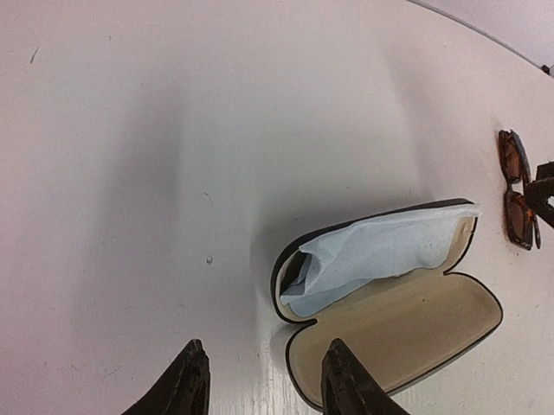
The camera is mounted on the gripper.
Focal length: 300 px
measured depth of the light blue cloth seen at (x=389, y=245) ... 169 mm
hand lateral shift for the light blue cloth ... 74 mm right
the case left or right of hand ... Right
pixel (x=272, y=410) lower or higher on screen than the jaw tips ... Lower
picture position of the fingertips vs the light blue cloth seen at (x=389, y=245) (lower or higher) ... Lower
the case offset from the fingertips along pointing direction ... 55 mm
